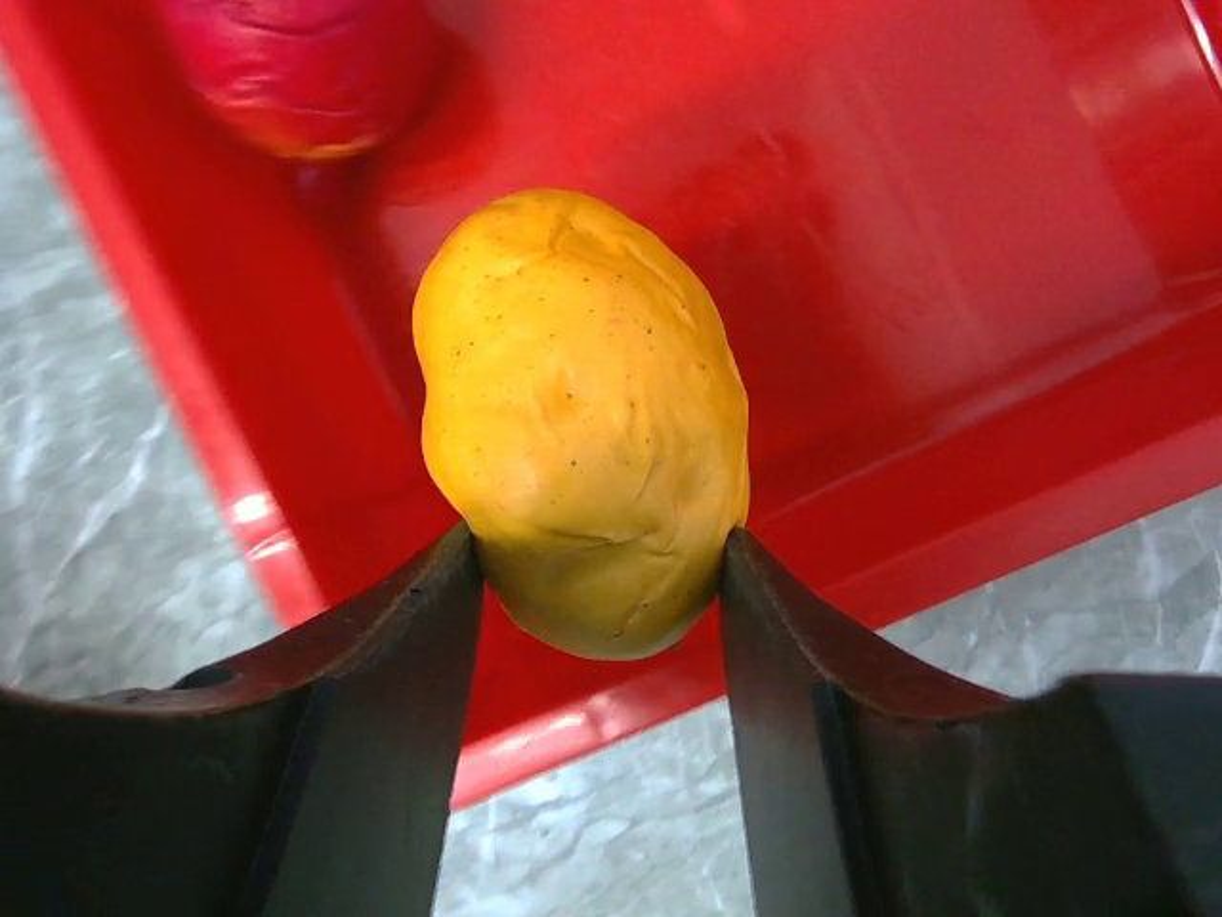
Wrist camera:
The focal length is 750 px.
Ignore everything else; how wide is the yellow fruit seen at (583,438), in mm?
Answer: 60 mm or so.
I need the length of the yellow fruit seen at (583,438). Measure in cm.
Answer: Around 9 cm long.
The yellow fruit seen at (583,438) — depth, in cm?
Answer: Roughly 12 cm.
